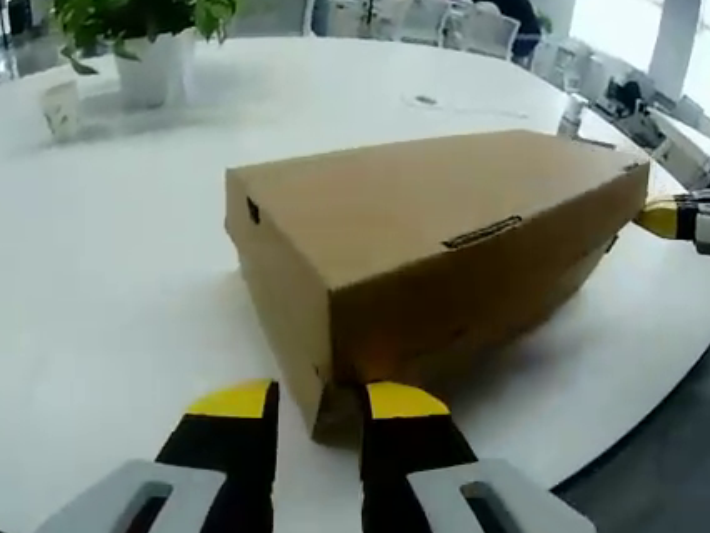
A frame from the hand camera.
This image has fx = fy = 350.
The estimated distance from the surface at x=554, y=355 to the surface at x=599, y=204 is 13.2 cm.
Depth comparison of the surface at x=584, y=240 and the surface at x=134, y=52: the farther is the surface at x=134, y=52.
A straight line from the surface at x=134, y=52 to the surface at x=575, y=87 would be 444.6 cm long.
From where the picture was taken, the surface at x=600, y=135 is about 68.9 cm away.
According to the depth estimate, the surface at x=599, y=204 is 17.7 cm from the camera.
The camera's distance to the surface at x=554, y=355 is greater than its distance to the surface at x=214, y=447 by 18.0 cm.
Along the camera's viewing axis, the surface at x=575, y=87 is 318.3 cm out.
